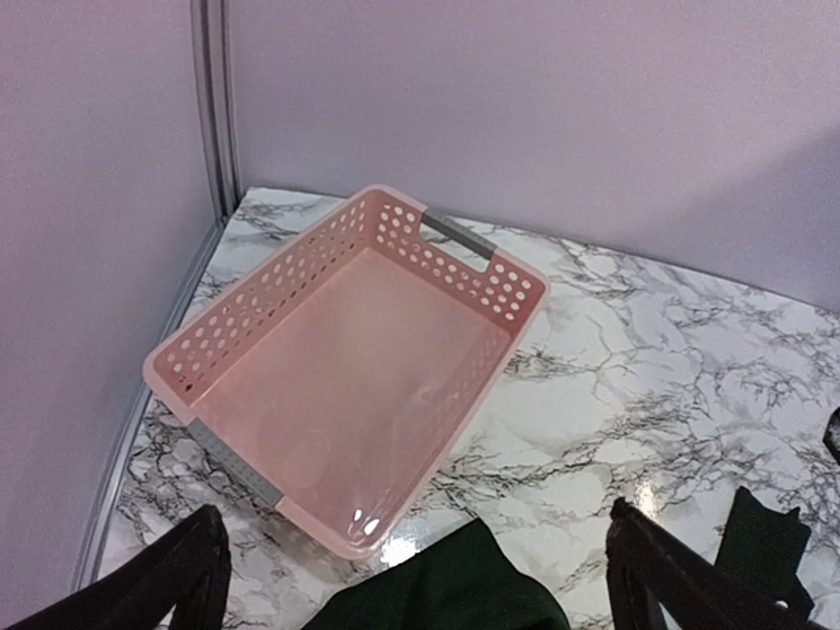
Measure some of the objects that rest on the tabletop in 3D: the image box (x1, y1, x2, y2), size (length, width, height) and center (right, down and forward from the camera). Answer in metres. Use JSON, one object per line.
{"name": "pink plastic basket", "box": [144, 186, 547, 559], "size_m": [0.340, 0.209, 0.085], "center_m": [-0.036, 0.015, 0.383]}

